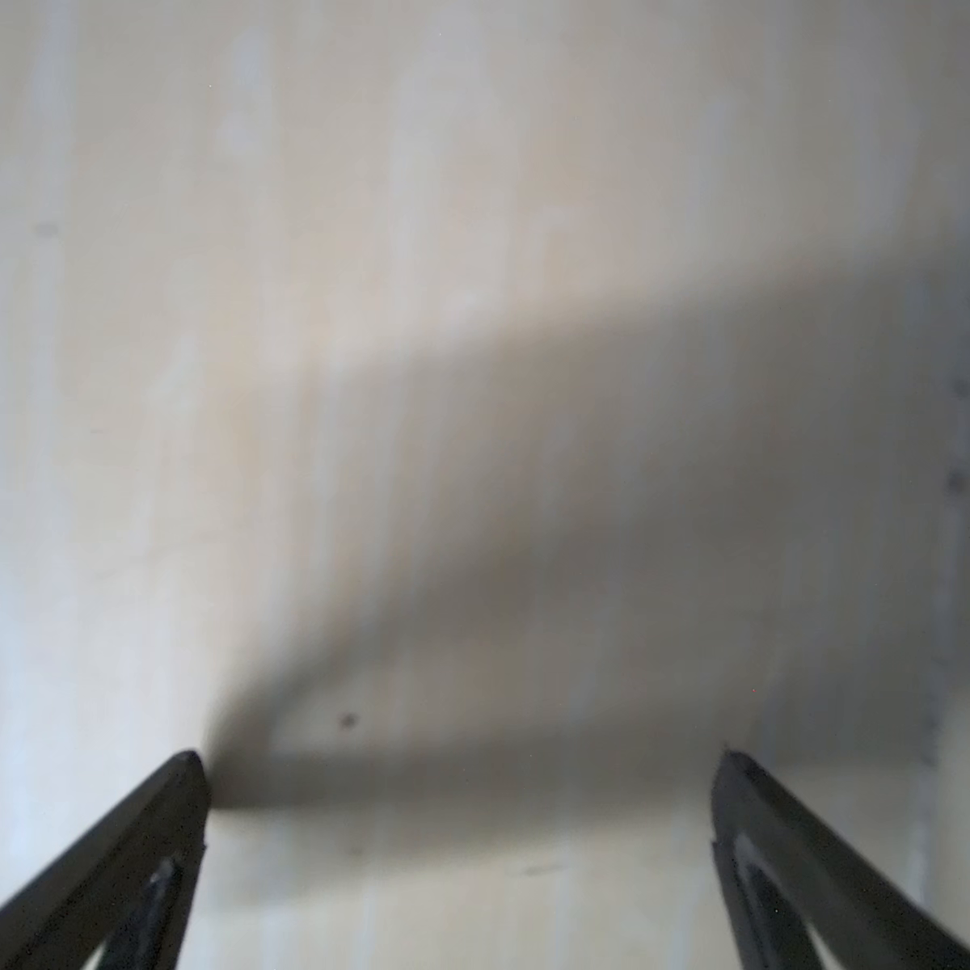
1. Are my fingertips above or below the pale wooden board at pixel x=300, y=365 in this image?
Below.
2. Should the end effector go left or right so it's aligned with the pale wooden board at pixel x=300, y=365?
Left.
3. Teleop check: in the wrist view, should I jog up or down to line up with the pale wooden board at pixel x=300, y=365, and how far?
Up: 0.061 m.
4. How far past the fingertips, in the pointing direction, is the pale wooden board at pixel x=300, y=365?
0.033 m.
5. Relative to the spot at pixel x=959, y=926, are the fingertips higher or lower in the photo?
Higher.
